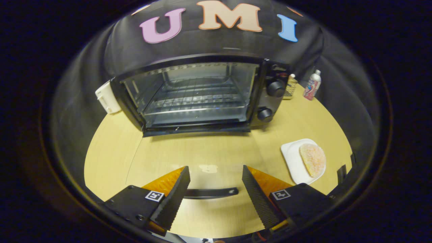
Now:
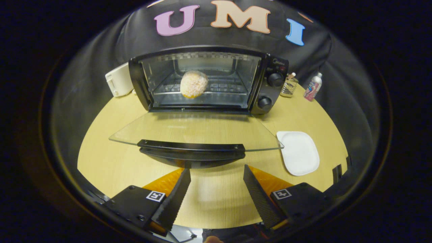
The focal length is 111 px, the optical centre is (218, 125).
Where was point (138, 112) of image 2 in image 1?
[133, 131]
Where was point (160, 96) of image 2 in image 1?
[151, 115]
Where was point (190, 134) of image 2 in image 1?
[188, 154]
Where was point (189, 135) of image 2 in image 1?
[187, 156]
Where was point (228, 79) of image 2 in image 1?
[223, 87]
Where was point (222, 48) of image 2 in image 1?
[210, 58]
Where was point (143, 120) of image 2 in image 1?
[138, 142]
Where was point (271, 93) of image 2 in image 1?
[271, 104]
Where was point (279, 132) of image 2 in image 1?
[283, 145]
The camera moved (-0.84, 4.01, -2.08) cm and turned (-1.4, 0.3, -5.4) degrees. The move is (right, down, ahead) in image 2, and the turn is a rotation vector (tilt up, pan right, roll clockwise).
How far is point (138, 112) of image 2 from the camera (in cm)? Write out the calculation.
Same point in image 1: (133, 131)
Lens distortion: too large to triangulate
Estimated depth ≈ 30.3 cm
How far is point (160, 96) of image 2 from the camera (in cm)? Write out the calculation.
Same point in image 1: (151, 115)
Lens distortion: too large to triangulate
Estimated depth ≈ 25.5 cm
